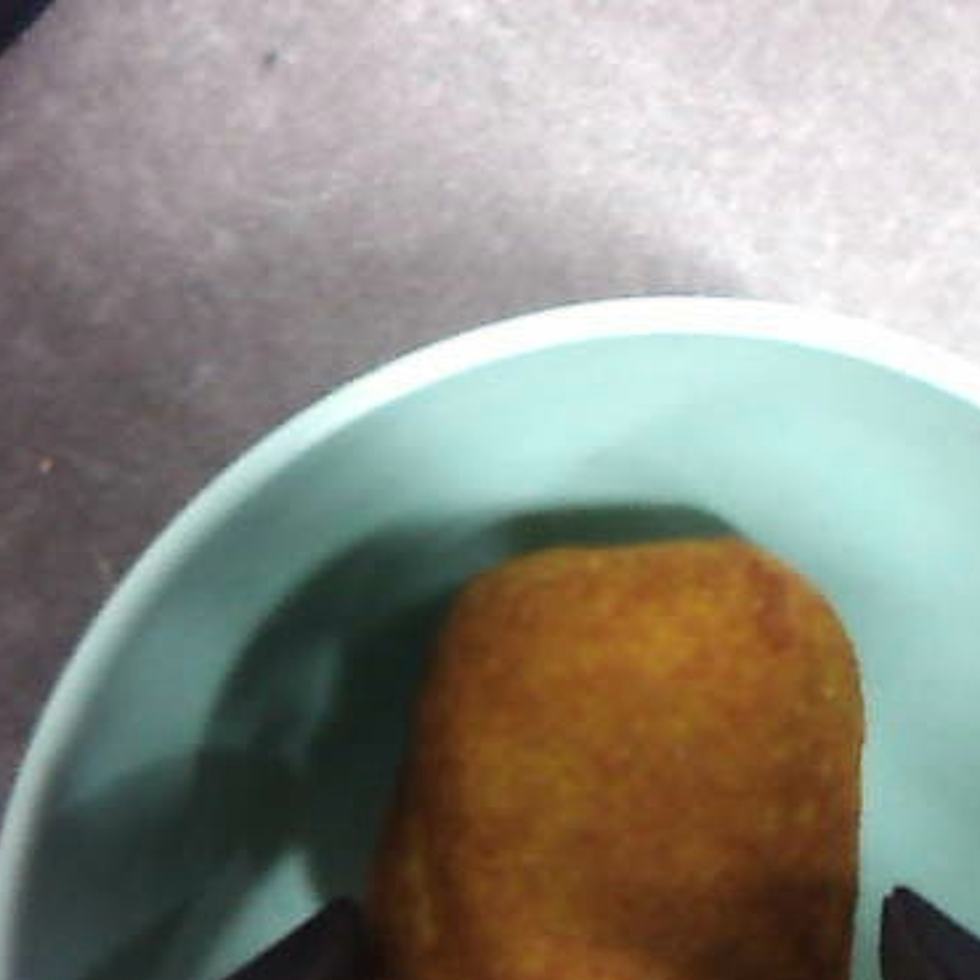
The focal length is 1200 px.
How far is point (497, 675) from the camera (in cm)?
11.8
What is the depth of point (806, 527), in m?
0.143
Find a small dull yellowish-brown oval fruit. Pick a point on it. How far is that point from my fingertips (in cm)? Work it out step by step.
Where the fingertips would meet: pixel (637, 928), depth: about 12.3 cm
Small dull yellowish-brown oval fruit: pixel (622, 861), depth: about 11.3 cm
Ahead = object depth - fingertip depth = 11.3 - 12.3 = -1.0 cm
Right of the fingertips: about -0.2 cm
Down from the fingertips: about -0.9 cm
Distance = sqrt(ahead^2 + right^2 + down^2) = sqrt((-1.0)^2 + (-0.2)^2 + (-0.9)^2) = 1.4 cm
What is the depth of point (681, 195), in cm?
16.6
